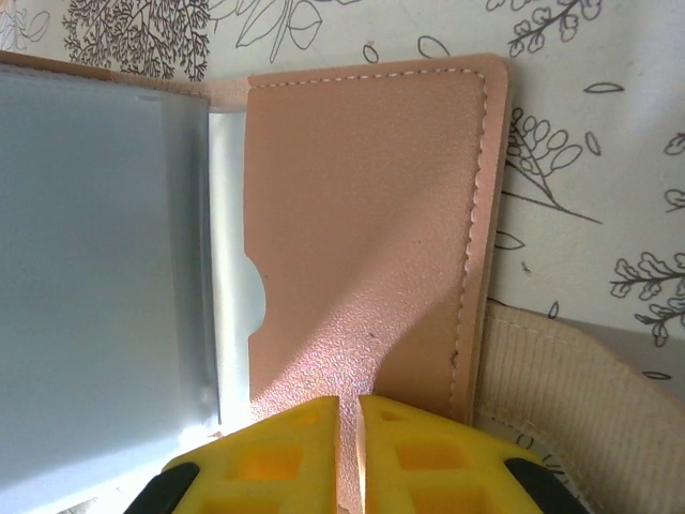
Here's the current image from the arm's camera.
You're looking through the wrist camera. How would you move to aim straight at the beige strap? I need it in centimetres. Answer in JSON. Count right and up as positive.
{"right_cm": 3.6, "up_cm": 2.3}
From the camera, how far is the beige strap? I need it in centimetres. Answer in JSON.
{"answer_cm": 7.0}
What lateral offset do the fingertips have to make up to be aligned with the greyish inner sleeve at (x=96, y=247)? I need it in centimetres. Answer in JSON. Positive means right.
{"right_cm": -5.5}
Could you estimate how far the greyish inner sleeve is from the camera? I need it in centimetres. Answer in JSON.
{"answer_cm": 9.0}
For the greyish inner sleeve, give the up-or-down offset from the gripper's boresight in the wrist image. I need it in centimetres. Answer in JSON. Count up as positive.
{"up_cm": 3.5}
